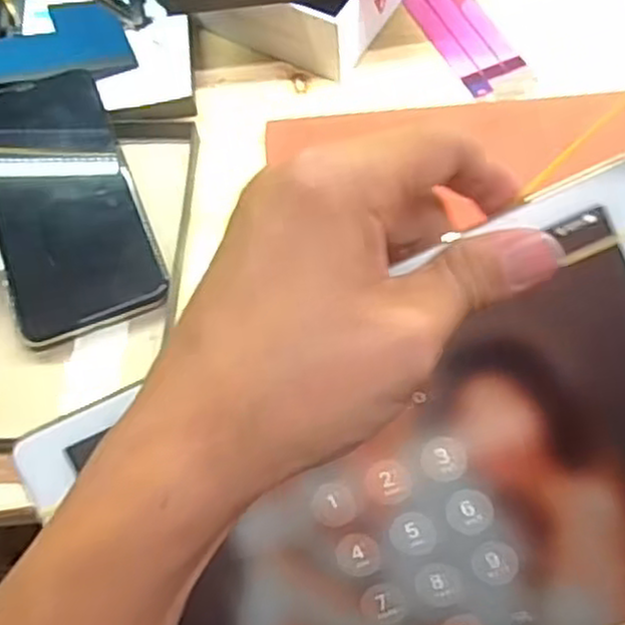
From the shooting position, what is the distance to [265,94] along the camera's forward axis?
41.7cm

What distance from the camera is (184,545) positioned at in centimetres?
18.9

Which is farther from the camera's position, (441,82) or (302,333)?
(441,82)

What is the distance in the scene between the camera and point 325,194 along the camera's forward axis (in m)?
0.191

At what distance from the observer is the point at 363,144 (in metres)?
0.200

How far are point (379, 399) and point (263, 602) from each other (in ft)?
0.373

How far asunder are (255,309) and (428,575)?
0.123 metres

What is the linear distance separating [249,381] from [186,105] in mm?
258

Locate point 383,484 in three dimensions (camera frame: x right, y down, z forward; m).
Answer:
(0.024, 0.057, 0.253)

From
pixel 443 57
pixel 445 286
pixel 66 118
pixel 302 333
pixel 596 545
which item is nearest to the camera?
pixel 302 333

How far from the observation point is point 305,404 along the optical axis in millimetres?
187

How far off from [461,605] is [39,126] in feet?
0.975

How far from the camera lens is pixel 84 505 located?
0.634ft

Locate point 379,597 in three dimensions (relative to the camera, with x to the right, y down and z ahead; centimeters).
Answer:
(2.3, 9.7, 26.1)

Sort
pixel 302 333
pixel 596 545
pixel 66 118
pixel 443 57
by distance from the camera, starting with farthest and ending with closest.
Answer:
pixel 443 57
pixel 66 118
pixel 596 545
pixel 302 333

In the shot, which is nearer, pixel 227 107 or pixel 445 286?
pixel 445 286

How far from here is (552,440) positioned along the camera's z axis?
24.0 centimetres

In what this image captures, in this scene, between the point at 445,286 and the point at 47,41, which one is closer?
the point at 445,286

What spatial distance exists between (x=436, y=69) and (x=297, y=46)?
0.082 m

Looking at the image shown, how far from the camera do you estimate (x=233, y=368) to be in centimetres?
18.8

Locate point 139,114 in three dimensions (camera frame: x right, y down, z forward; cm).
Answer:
(-9.0, -10.4, 39.3)

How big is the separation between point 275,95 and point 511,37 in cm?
14.6

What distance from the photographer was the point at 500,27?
0.430 m
